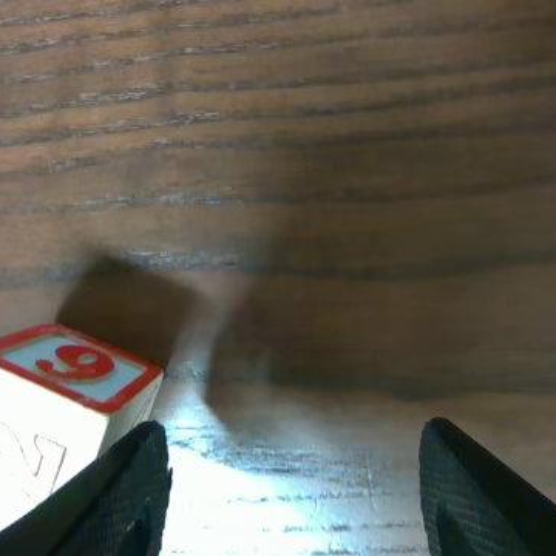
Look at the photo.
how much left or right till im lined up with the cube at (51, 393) It comes to 42 mm to the left.
